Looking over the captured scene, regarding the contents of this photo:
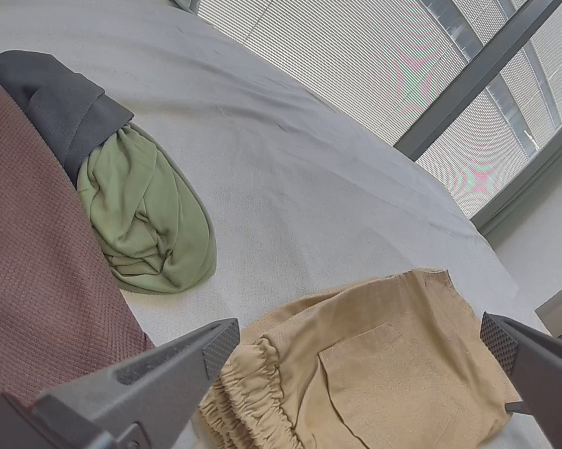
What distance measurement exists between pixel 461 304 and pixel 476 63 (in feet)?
4.505

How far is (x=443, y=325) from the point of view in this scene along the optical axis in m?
0.292

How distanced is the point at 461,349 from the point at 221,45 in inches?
36.09

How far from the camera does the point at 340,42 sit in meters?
0.943

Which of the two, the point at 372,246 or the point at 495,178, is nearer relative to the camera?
the point at 372,246

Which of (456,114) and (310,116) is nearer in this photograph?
(310,116)

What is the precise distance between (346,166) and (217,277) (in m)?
0.438

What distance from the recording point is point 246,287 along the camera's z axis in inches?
9.14

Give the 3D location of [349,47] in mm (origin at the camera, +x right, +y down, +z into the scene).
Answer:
(266, -789, 961)

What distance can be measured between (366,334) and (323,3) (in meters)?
1.158

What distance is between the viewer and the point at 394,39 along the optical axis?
926 mm

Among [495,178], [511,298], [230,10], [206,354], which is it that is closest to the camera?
[206,354]

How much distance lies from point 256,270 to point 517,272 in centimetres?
209.6

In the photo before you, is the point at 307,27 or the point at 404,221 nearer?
the point at 404,221

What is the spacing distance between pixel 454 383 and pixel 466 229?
0.931 meters

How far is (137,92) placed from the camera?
29.8 centimetres

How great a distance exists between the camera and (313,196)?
1.289ft

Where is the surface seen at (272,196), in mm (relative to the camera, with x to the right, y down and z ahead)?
(-12, -35, 335)

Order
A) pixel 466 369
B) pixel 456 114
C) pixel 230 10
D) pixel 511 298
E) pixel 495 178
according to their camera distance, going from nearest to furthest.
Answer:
pixel 466 369, pixel 511 298, pixel 230 10, pixel 456 114, pixel 495 178

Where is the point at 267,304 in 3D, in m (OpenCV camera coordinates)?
(-0.013, 0.070, 0.230)

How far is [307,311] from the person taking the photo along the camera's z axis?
0.165 meters

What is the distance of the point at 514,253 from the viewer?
1.426 meters

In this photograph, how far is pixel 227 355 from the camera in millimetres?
95
